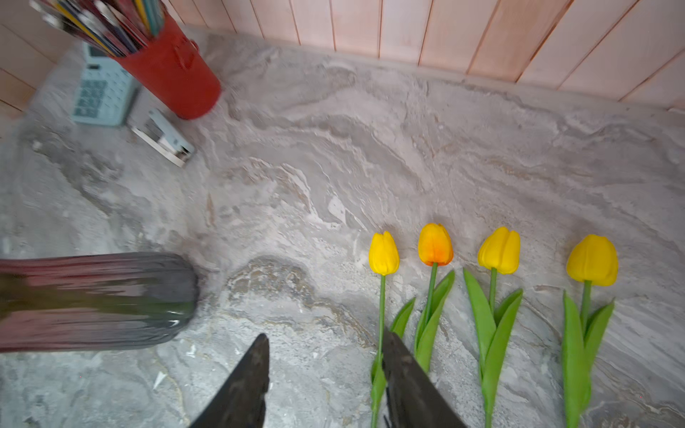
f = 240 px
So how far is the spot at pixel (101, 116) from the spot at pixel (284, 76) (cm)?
That's roughly 34.3 centimetres.
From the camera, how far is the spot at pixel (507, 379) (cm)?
Estimated at 23.5 centimetres.
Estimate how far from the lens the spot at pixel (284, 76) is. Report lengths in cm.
Close to 39.3 centimetres.
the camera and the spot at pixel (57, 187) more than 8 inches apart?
yes
